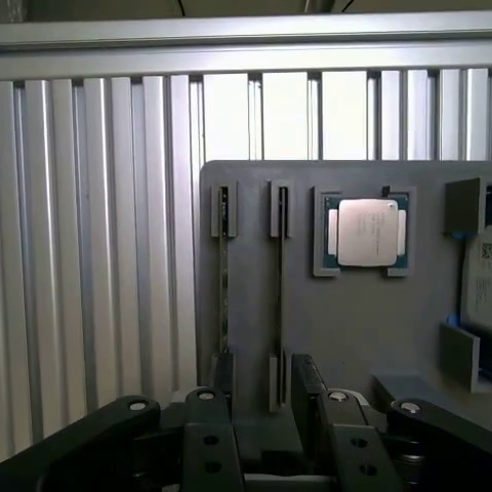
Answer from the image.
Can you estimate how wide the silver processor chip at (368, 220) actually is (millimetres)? Approximately 39 mm
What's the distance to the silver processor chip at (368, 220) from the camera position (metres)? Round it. Approximately 0.25 m
